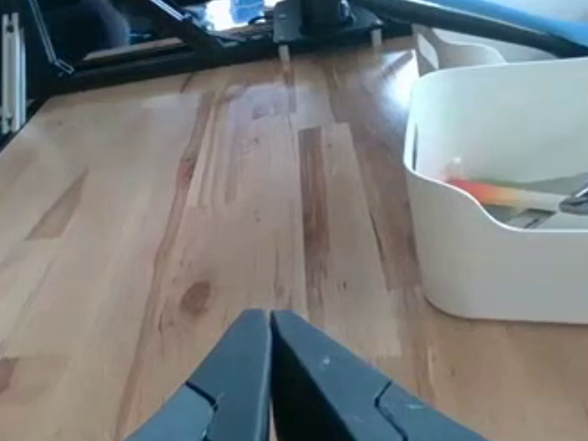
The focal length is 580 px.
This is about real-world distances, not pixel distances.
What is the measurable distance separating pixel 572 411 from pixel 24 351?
276 mm

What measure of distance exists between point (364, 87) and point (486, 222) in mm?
347

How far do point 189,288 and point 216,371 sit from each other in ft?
0.913

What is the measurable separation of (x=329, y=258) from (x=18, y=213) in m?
0.275

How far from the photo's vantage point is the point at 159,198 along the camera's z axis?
0.453 meters

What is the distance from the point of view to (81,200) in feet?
1.536

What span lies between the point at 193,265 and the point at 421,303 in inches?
5.62

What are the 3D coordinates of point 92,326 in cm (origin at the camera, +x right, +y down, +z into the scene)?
(-11.9, 6.2, 33.0)

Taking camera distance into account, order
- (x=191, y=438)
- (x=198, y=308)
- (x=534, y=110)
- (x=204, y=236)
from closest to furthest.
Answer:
1. (x=191, y=438)
2. (x=198, y=308)
3. (x=534, y=110)
4. (x=204, y=236)

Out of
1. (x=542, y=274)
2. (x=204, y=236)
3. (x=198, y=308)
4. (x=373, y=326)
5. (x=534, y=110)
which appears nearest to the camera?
(x=542, y=274)

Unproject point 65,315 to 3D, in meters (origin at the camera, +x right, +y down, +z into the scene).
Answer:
(-0.140, 0.058, 0.341)

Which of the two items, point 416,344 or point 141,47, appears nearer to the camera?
point 416,344

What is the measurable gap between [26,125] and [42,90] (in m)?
0.089

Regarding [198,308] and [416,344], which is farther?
[198,308]

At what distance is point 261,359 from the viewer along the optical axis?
3.24 inches

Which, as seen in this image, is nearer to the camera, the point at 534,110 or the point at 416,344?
the point at 416,344

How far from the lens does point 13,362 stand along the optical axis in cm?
31.2

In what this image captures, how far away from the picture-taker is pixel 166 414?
6.5 cm

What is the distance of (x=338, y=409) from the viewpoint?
0.068 meters

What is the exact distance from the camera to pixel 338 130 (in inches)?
20.12

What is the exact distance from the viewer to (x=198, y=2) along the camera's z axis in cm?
103.1

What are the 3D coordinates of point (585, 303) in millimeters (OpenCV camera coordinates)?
(129, 37, 278)

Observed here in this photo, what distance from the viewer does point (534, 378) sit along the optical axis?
0.878 feet
